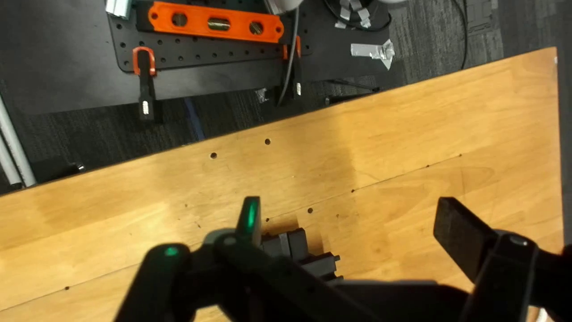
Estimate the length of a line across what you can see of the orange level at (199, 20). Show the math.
Actual size ≈ 21.1 cm
Endpoints: (136, 14), (283, 28)
Size in pixels = √((283 − 136)² + (28 − 14)²) = 148 px
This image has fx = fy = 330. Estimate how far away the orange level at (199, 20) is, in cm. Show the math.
Distance from the camera = focal length × actual size / size in pixels = 330 × 21.1 / 148 = 47.0 cm
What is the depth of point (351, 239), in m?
0.543
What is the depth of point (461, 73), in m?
0.542
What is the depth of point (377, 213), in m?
0.548
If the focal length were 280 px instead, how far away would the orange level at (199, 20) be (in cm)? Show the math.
Distance from the camera = focal length × actual size / size in pixels = 280 × 21.1 / 148 = 39.9 cm
